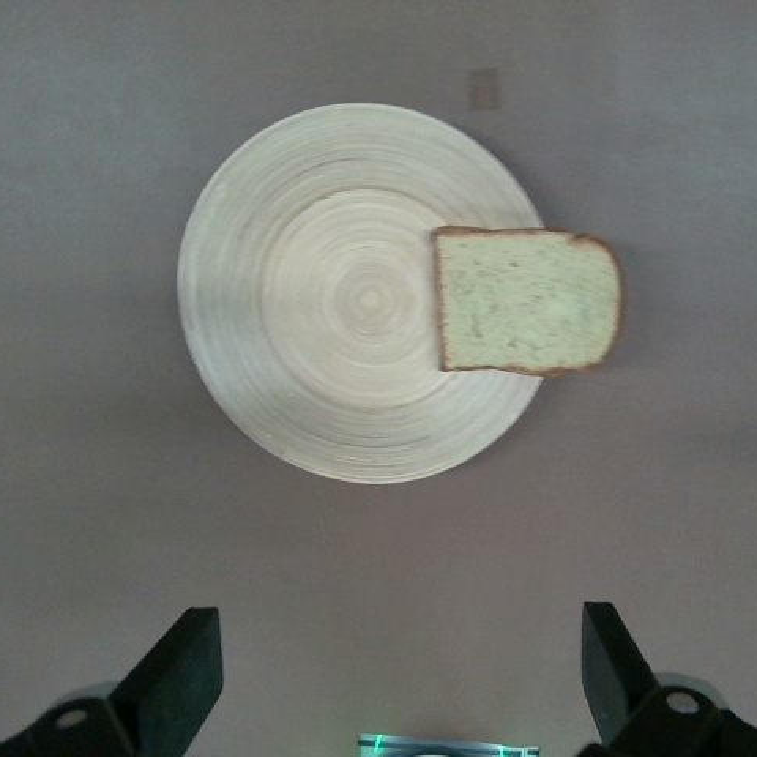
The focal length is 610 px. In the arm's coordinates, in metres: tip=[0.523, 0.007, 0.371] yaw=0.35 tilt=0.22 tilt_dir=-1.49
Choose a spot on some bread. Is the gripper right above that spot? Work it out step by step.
Bread: at (527, 295)
Spot straight below the gripper: (454, 336)
Offset right in the picture ≈ 0.057 m
Offset up in the picture ≈ 0.034 m
Picture right, in the arm's axes = (cos(yaw), sin(yaw)) = (cos(0.35), sin(0.35)) = (0.939, 0.343)
Picture up, in the arm's axes = (-sin(yaw), cos(yaw)) = (-0.343, 0.939)
Move = offset right × picture right + offset up × picture up = 0.057 × (0.939, 0.343) + 0.034 × (-0.343, 0.939) = (0.042, 0.051) m
Target = tip + move = (0.523, 0.007) + (0.042, 0.051) = (0.565, 0.058) m
Length of the move = √(0.042² + 0.051²) = 0.066 m
Lined up (within 0.02 m)? 0.066 ≥ 0.02, so no
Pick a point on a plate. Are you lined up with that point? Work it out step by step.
Plate: at (309, 303)
Spot straight below the gripper: (454, 336)
Offset right in the picture ≈ -0.122 m
Offset up in the picture ≈ 0.023 m
Picture right, in the arm's axes = (cos(yaw), sin(yaw)) = (cos(0.35), sin(0.35)) = (0.939, 0.343)
Picture up, in the arm's axes = (-sin(yaw), cos(yaw)) = (-0.343, 0.939)
Move = offset right × picture right + offset up × picture up = -0.122 × (0.939, 0.343) + 0.023 × (-0.343, 0.939) = (-0.122, -0.020) m
Target = tip + move = (0.523, 0.007) + (-0.122, -0.020) = (0.401, -0.013) m
Length of the move = √((-0.122)² + (-0.020)²) = 0.124 m
Lined up (within 0.02 m)? 0.124 ≥ 0.02, so no
